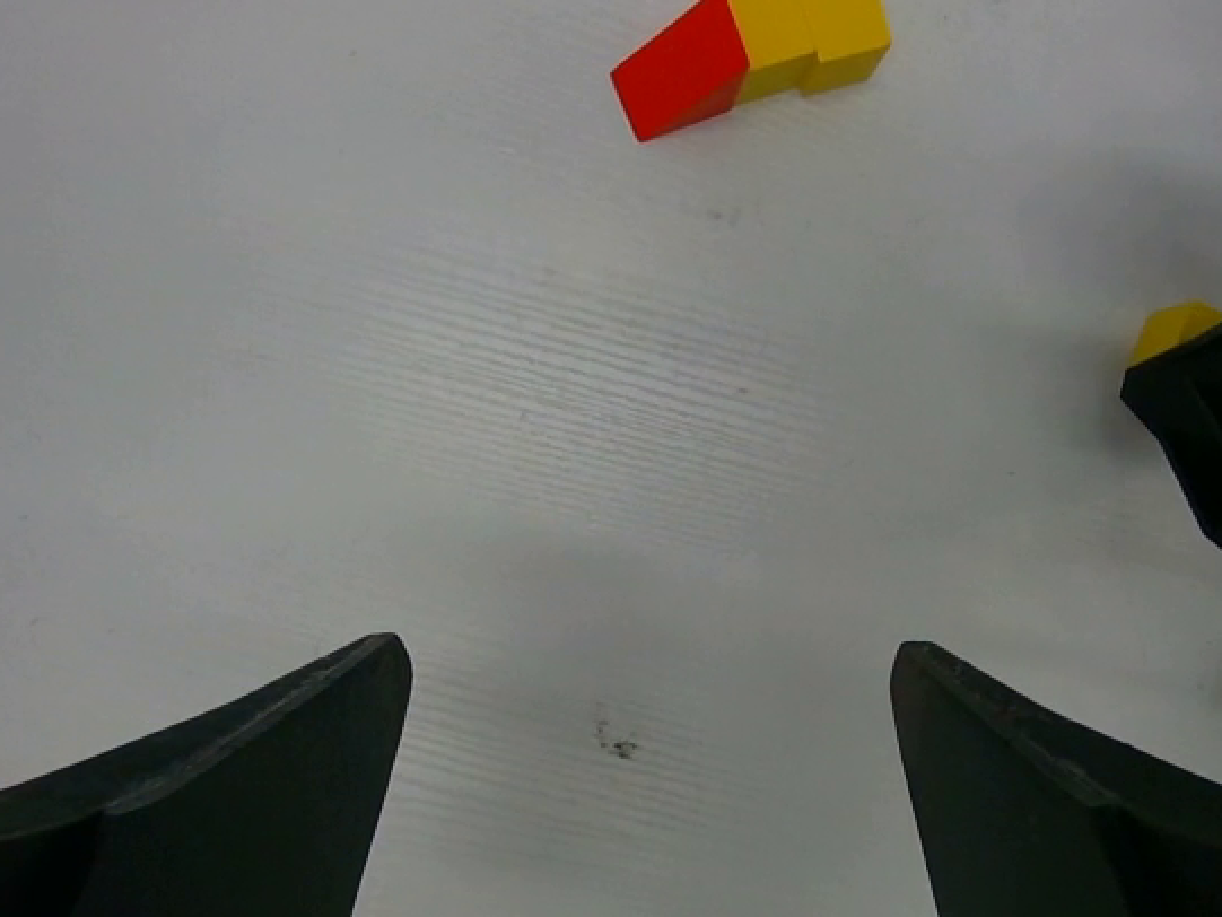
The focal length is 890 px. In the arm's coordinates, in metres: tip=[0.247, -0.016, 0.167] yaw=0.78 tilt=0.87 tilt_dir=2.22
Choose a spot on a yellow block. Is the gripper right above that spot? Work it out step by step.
Yellow block: pixel (778, 46)
Spot straight below the gripper: (602, 594)
Offset right in the picture ≈ 0.053 m
Offset up in the picture ≈ 0.173 m
Picture right, in the arm's axes = (cos(yaw), sin(yaw)) = (cos(0.78), sin(0.78)) = (0.711, 0.703)
Picture up, in the arm's axes = (-sin(yaw), cos(yaw)) = (-0.703, 0.711)
Move = offset right * picture right + offset up * picture up = 0.053 * (0.711, 0.703) + 0.173 * (-0.703, 0.711) = (-0.084, 0.160) m
Target = tip + move = (0.247, -0.016) + (-0.084, 0.160) = (0.163, 0.144) m
Length of the move = sqrt((-0.084)^2 + 0.160^2) = 0.181 m
Lined up (within 0.02 m)? 0.181 >= 0.02, so no
